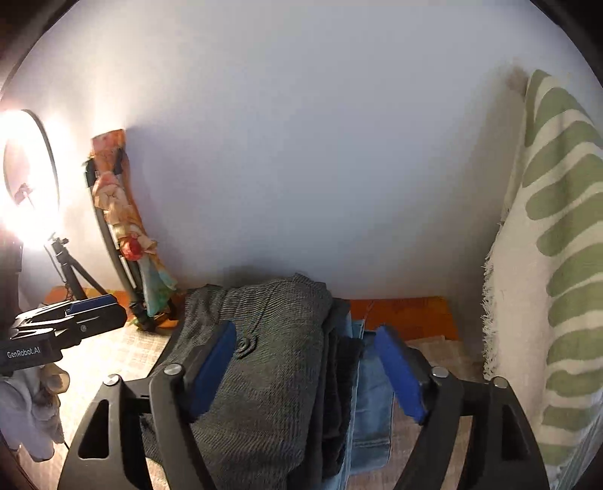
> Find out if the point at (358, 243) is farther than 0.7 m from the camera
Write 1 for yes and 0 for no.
0
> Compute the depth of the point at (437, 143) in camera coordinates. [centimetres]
20.7
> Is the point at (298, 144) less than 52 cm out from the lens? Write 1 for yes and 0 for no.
1
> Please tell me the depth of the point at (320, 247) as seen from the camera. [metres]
0.305
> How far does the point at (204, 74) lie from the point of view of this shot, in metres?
0.169
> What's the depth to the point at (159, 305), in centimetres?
31.4
